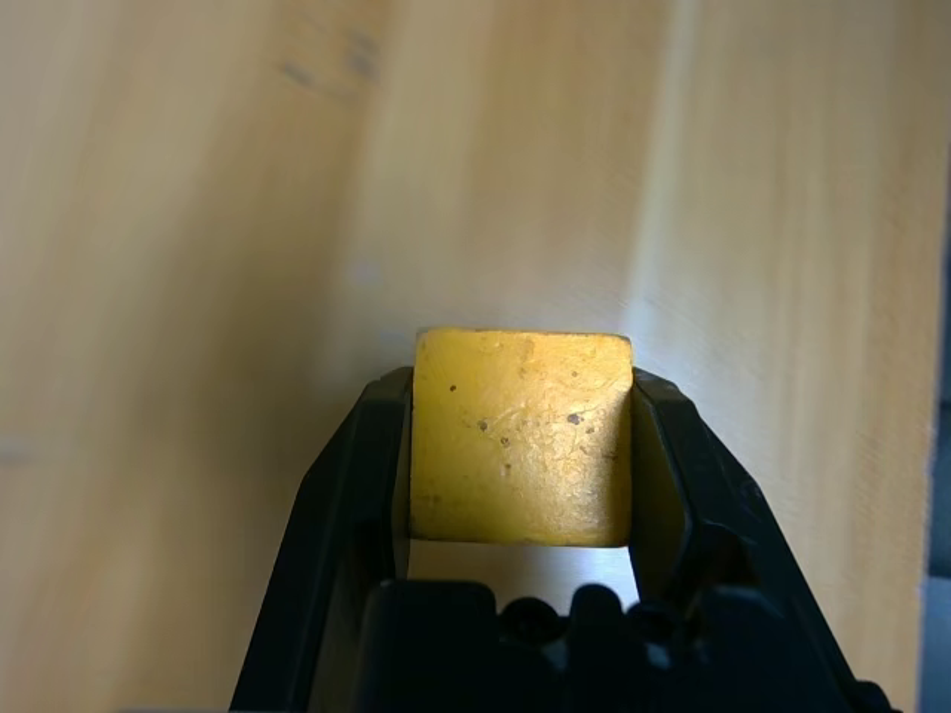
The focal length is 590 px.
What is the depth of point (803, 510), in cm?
14.6
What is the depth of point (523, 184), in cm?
15.7
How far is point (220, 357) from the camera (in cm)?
14.3
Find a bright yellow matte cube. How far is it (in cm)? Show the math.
Position in the image: (520, 412)
Opposite edges: (518, 542), (525, 332)
Span in pixels = √((525 - 518)² + (542 - 332)²) = 210 px
Physical span ≈ 3.7 cm
Distance = focal length × physical span / span in pixels = 590 × 3.7 / 210 = 10.4 cm
